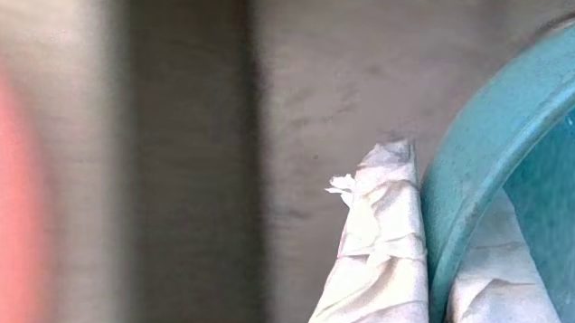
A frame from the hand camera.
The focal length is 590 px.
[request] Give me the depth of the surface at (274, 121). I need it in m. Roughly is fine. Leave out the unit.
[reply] 0.42
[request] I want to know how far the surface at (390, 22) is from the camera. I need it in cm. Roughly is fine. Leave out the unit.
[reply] 42
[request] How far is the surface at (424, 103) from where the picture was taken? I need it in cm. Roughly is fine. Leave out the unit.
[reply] 41
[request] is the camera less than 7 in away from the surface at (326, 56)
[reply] Nope
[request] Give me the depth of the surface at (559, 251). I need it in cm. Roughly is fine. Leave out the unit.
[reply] 13
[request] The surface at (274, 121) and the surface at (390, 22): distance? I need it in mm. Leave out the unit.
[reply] 109
